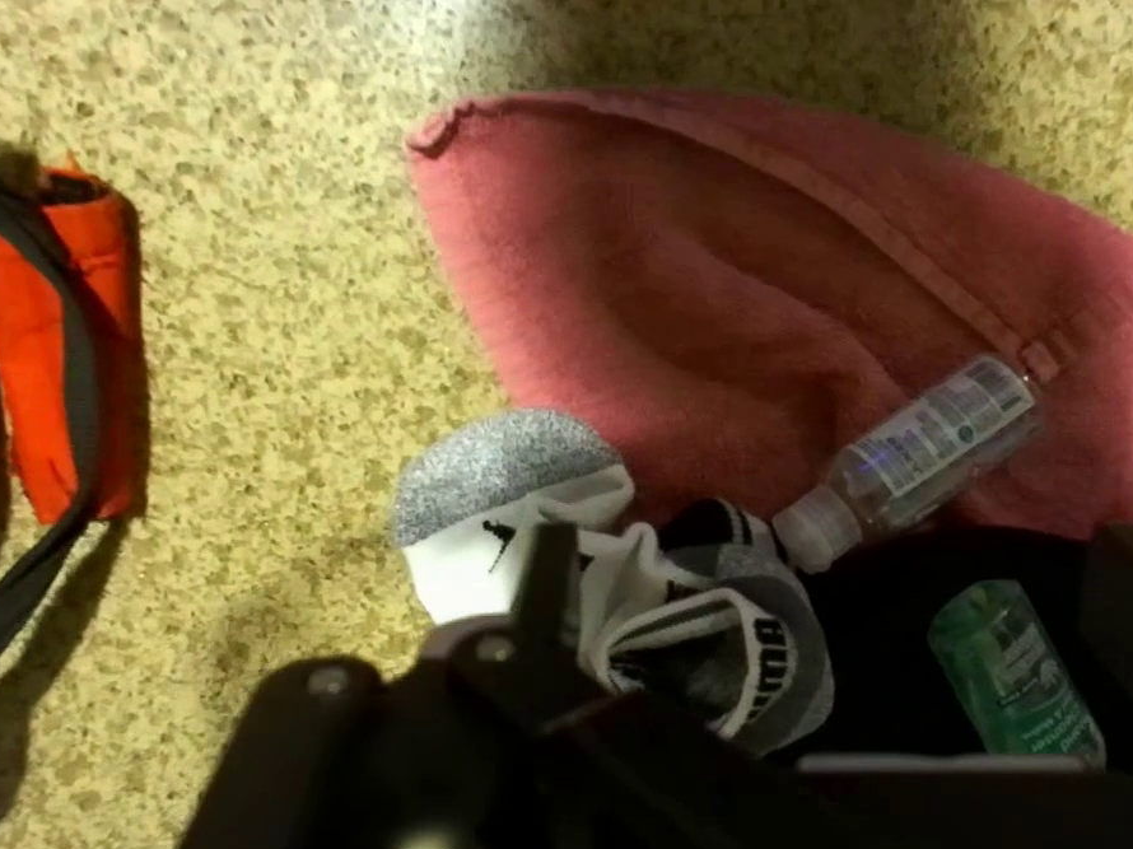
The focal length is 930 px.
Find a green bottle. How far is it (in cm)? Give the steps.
Position in the image: (987, 638)
Endpoints: (966, 713), (1061, 662)
Span in pixels = sqrt((1061 - 966)**2 + (713 - 662)**2) = 108 px
Physical span ~ 3.7 cm
Depth = focal length * physical span / span in pixels = 930 * 3.7 / 108 = 31.9 cm
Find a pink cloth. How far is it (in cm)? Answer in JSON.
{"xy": [737, 262], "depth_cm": 31.7}
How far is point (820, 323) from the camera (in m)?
0.315
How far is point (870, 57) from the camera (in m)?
0.310
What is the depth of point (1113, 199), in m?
0.333
